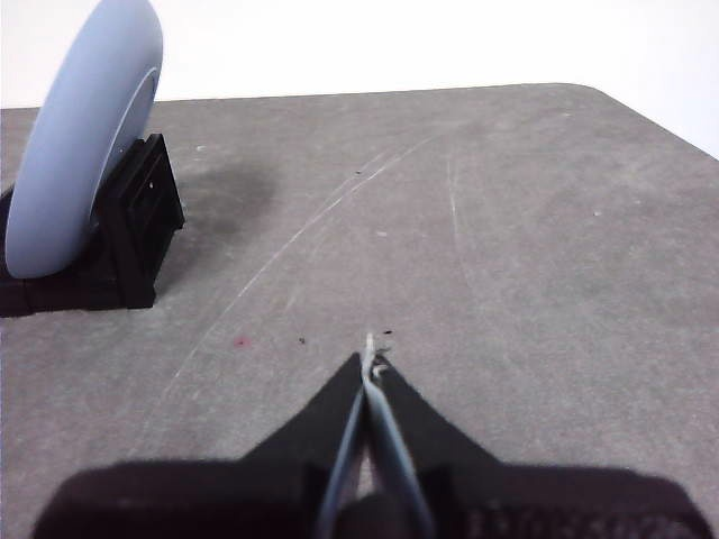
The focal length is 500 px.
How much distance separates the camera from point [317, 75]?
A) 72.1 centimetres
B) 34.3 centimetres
A
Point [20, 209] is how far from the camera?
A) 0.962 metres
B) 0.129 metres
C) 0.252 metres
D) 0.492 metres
C
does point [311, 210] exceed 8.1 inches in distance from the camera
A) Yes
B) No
A
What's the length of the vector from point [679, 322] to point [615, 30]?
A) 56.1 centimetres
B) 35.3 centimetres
A
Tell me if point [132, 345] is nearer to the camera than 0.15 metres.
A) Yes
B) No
B
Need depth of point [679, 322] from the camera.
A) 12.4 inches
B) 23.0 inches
A
